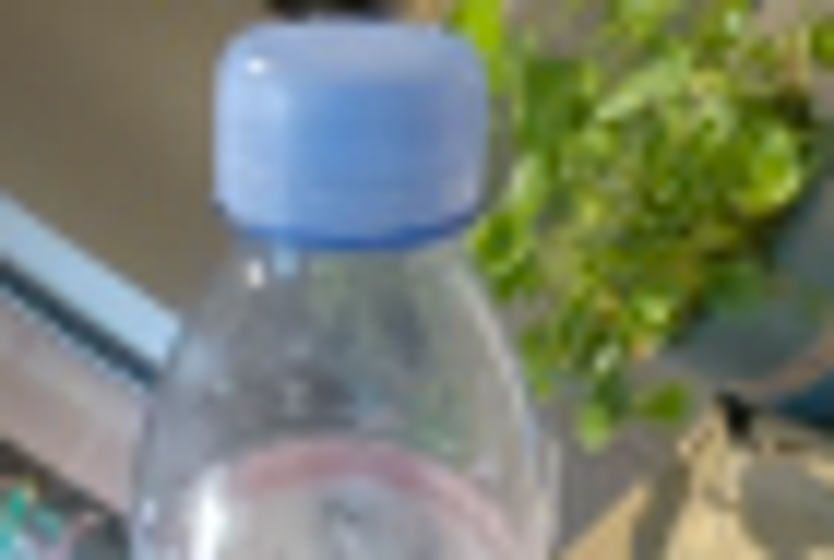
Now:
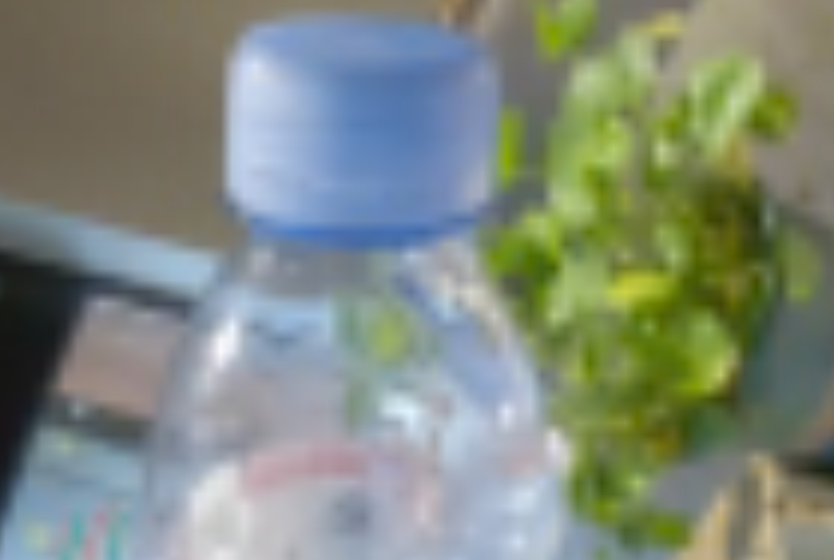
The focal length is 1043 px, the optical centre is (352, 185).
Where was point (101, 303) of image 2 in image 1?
out of view
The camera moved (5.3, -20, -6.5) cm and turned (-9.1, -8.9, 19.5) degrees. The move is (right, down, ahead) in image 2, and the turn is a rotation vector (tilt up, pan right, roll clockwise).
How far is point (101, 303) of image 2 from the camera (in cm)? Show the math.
In image 1: out of view, so can't triangulate
Depth by eye ≈ 189.4 cm
